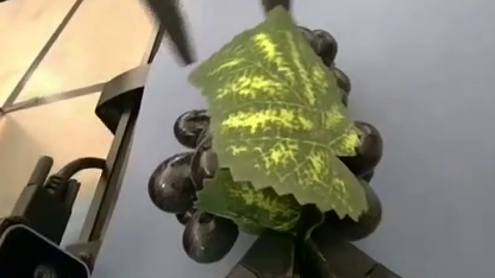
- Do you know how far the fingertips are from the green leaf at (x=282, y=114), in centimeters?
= 3.9
